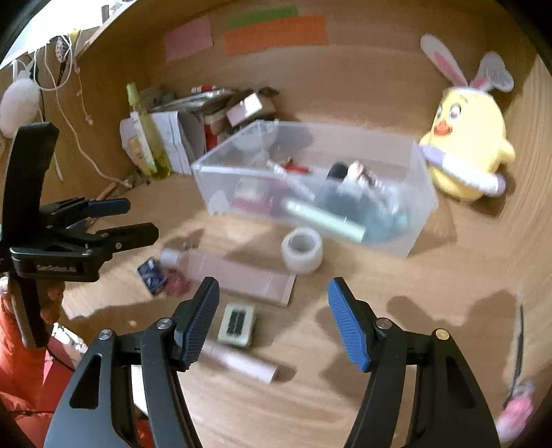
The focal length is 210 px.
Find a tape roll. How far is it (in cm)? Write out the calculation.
Pixel: (302, 244)
Edges: (301, 227), (303, 273)
Apparent size = sqrt((303 - 301)^2 + (273 - 227)^2) = 46 px
Physical size: about 4.5 cm
Depth = focal length * physical size / apparent size = 210 * 4.5 / 46 = 20.5 cm
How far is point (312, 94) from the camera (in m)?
0.345
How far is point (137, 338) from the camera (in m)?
0.065
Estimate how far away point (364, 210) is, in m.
0.177
